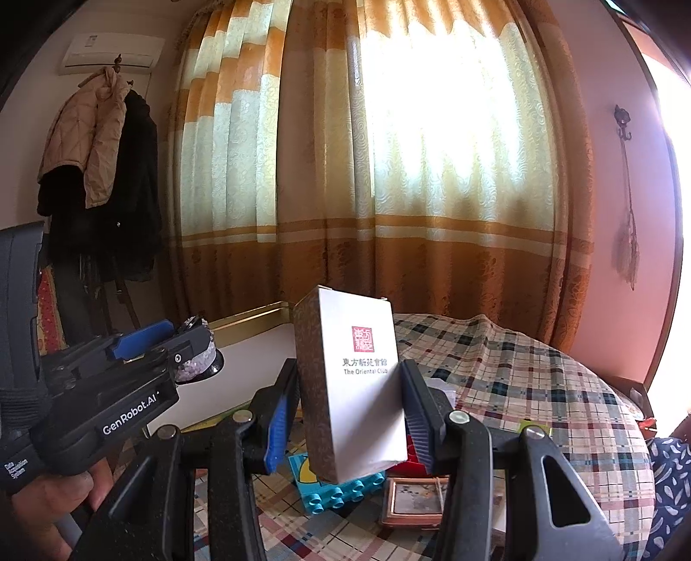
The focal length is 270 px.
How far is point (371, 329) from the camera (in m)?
0.110
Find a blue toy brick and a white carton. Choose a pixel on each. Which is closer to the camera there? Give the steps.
Blue toy brick: at (318, 495), depth ≈ 14.0 cm
White carton: at (346, 353), depth ≈ 9.9 cm
Comparison: 9.9 < 14.0
Closer: white carton
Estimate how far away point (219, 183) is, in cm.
101.9
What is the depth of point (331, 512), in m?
0.147
